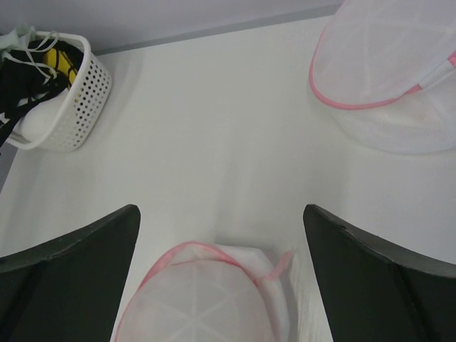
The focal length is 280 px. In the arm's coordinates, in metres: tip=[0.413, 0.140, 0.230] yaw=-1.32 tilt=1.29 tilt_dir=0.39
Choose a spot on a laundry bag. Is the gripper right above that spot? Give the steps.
Laundry bag: pixel (204, 292)
Spot straight below the gripper: (299, 252)
Gap right in the picture: about -0.091 m
Gap up in the picture: about -0.043 m
Picture right, in the arm's axes = (cos(yaw), sin(yaw)) = (cos(-1.32), sin(-1.32)) = (0.248, -0.969)
Picture up, in the arm's axes = (-sin(yaw), cos(yaw)) = (0.969, 0.248)
Move = gap right * picture right + gap up * picture up = -0.091 * (0.248, -0.969) + (-0.043) * (0.969, 0.248) = (-0.064, 0.078) m
Target = tip + move = (0.413, 0.140) + (-0.064, 0.078) = (0.349, 0.218) m
Length of the move = sqrt((-0.064)^2 + 0.078^2) = 0.101 m
Lined up (within 0.02 m)? 0.101 >= 0.02, so no
